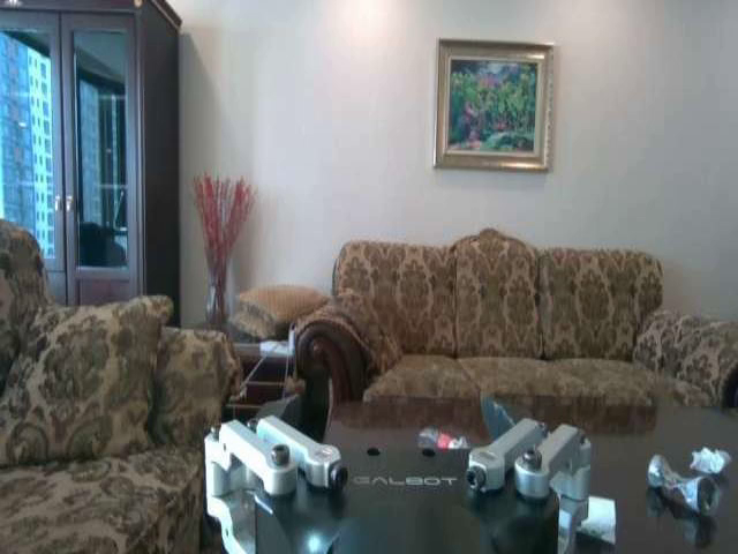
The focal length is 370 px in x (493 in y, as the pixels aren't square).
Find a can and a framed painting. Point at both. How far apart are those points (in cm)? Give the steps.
Can: pixel (679, 486), depth ≈ 80.4 cm
Framed painting: pixel (492, 104), depth ≈ 264.4 cm
Difference in the image plane ≈ 128.0 cm
Depth difference = 264.4 - 80.4 = 184.0 cm
Straight-line distance = √(difference in the image plane² + depth difference²) = √(128.0² + 184.0²) = 224.1 cm
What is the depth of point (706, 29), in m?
2.626
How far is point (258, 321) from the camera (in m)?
2.201
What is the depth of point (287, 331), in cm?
215.4
